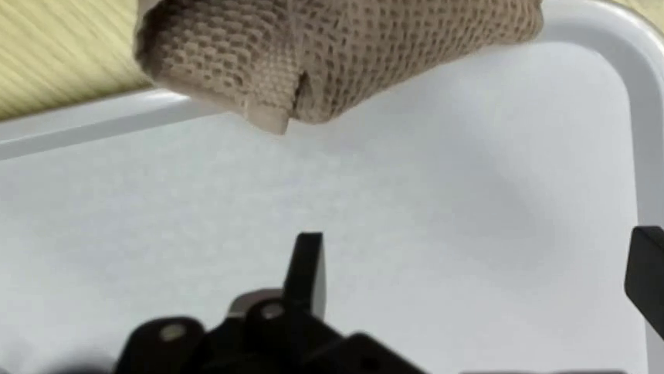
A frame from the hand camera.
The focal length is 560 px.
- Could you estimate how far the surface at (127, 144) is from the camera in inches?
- 11.2 in.
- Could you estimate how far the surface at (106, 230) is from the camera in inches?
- 12.0 in.
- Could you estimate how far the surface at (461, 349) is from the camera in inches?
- 12.0 in.
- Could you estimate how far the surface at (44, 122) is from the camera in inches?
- 10.6 in.
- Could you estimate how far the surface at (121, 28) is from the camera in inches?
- 10.5 in.
